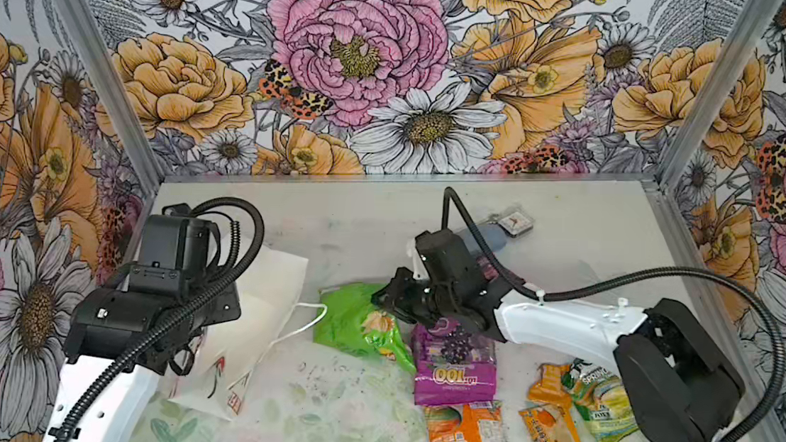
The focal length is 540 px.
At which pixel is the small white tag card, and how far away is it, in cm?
(514, 223), 112.5 cm
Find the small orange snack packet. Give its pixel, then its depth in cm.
(551, 426), 86.2 cm
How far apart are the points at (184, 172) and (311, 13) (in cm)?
50.8
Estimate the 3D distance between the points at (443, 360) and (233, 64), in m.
0.676
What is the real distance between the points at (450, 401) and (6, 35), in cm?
86.5
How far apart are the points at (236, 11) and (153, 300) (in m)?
0.676
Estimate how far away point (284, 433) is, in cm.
86.9
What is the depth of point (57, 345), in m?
0.907
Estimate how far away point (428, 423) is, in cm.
86.3
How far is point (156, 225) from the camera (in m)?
0.510
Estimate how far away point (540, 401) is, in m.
0.893
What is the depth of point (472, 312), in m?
0.692
